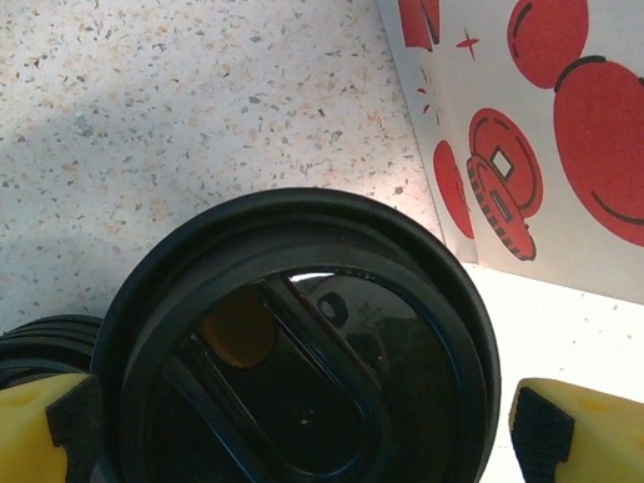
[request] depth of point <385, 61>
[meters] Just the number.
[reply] 0.212
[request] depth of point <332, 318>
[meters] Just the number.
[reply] 0.109
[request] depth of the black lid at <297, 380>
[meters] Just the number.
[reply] 0.111
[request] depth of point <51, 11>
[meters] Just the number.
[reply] 0.192
